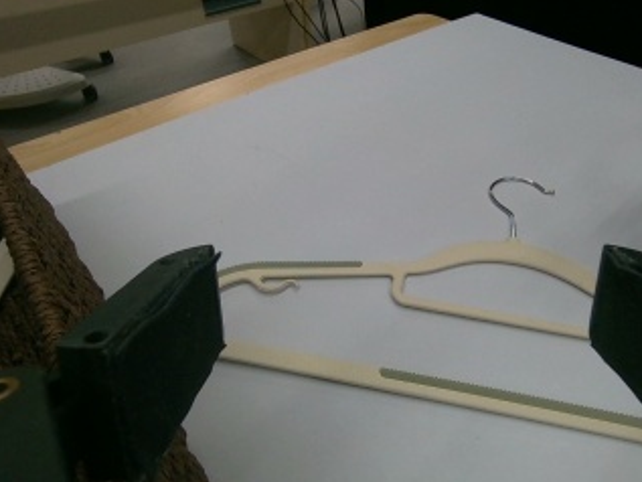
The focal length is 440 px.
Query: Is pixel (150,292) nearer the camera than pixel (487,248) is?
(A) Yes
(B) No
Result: (A) Yes
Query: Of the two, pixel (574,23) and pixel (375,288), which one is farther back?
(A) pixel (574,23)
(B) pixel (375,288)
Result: (A) pixel (574,23)
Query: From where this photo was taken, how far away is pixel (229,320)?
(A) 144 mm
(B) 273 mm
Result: (B) 273 mm
